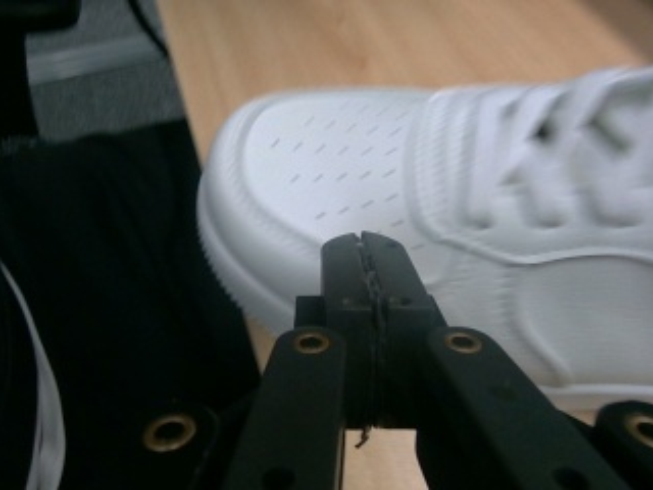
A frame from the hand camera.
- For this photo, is the perforated toe cap at <339, 174> or point <613, 221> closer to the camera?
- Point <613, 221>
- Report the depth value at point <127, 84>. Answer in m.
- 1.112 m
- What is the depth value of point <115, 366> in m?
- 0.218 m
- what's the gap in depth from point <651, 213> to point <88, 90>
Answer in m.
- 0.990 m
- Which is further into the scene, point <262, 256> or point <352, 35>?
- Point <352, 35>
- Distance between point <651, 213> and the perforated toe cap at <339, 174> please
Answer in m.
- 0.082 m
- Measure point <262, 256> to point <127, 84>, straight line. Answer in m.
- 1.169 m
- Length of the straight line joining point <352, 35> and point <613, 221> in m?
- 0.197 m
